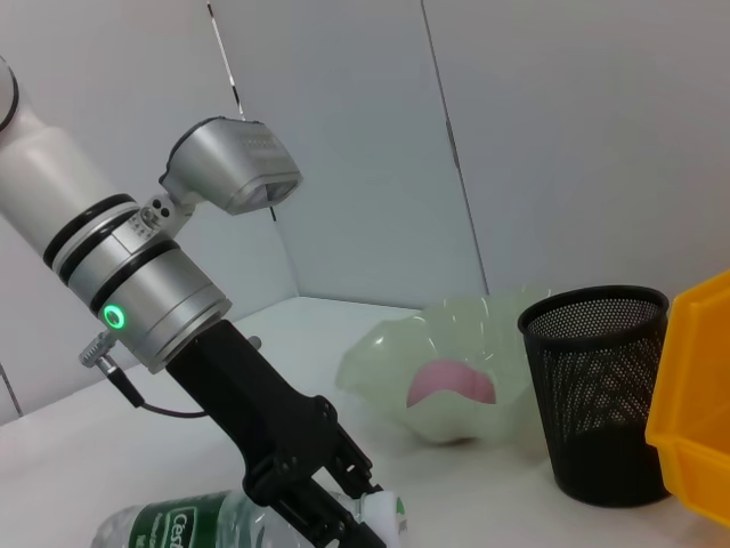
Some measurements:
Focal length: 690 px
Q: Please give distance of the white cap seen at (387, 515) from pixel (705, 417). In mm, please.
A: About 171 mm
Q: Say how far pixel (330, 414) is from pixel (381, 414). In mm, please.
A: About 220 mm
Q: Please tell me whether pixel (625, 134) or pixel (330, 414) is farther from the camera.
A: Pixel (625, 134)
